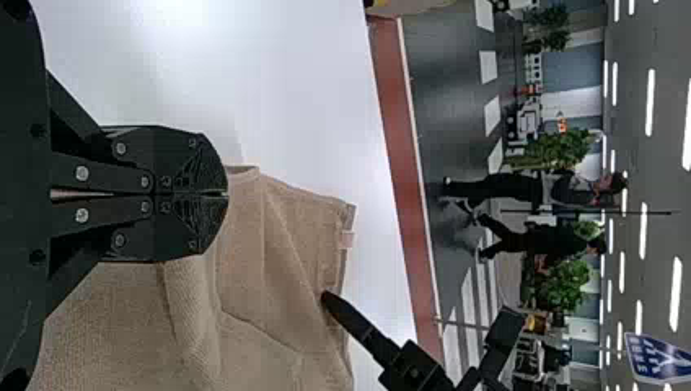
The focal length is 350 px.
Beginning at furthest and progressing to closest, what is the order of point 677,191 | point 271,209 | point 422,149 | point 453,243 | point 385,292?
point 677,191, point 453,243, point 422,149, point 385,292, point 271,209

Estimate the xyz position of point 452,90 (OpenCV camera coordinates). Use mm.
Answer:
(1293, -1260, 4278)

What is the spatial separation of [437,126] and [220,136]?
361.0cm

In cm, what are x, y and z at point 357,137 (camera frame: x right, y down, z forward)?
(2.0, -9.2, 57.8)

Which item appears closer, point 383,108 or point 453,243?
point 383,108

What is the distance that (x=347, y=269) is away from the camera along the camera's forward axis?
549mm

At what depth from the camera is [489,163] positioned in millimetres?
6523

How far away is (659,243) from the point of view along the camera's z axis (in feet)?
20.146

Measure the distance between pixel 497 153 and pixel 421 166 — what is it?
15.591 feet

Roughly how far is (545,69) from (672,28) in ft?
23.365

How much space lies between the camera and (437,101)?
3.746 m

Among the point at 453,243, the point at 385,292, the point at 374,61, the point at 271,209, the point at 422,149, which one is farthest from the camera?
the point at 453,243

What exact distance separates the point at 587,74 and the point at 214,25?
14.327m

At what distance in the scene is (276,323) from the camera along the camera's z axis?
389 mm

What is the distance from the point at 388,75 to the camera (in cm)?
268.1

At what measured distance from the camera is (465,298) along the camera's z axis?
4.650 metres

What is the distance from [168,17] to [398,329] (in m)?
0.643

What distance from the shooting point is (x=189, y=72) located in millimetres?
327

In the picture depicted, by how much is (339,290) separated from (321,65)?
31.6 centimetres

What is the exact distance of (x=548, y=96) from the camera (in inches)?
475.08

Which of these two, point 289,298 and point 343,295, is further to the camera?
point 343,295

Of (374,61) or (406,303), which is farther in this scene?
(374,61)

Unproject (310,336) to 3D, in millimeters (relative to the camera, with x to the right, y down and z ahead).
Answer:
(-42, 169, 417)
